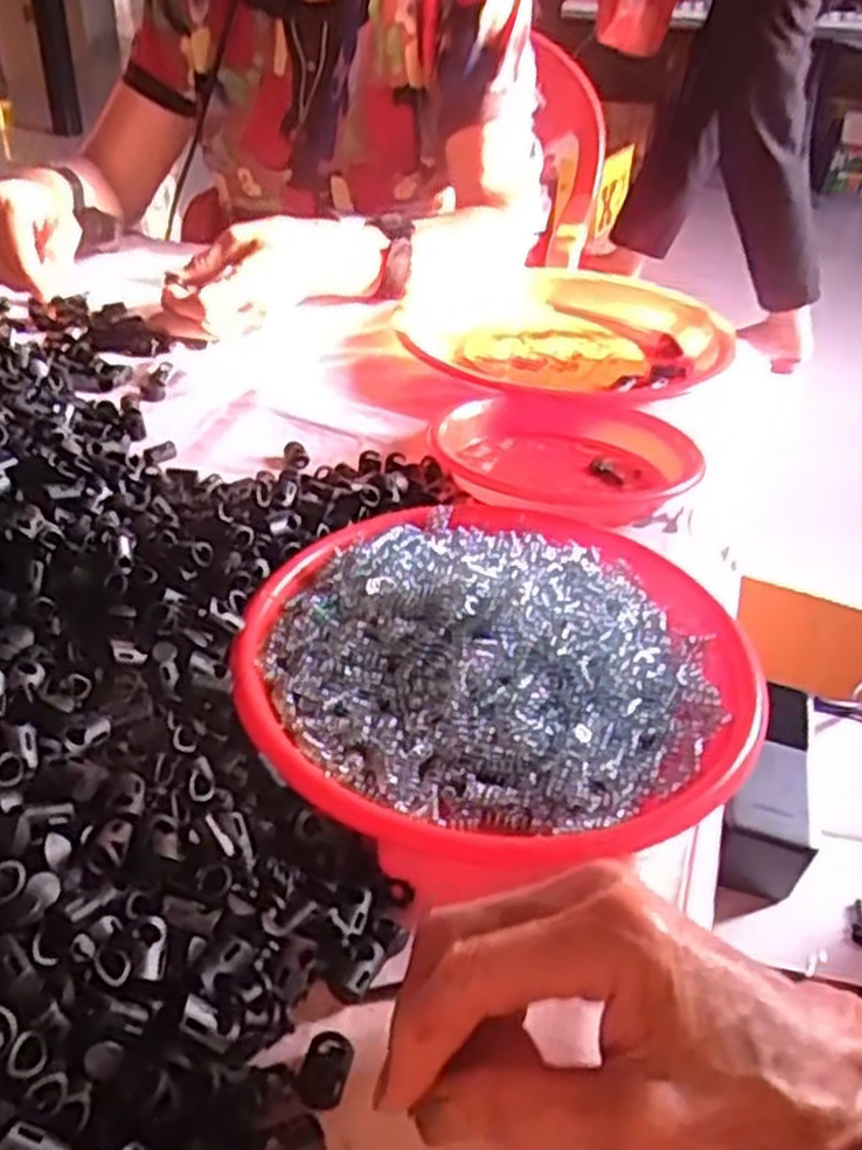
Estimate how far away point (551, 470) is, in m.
0.567
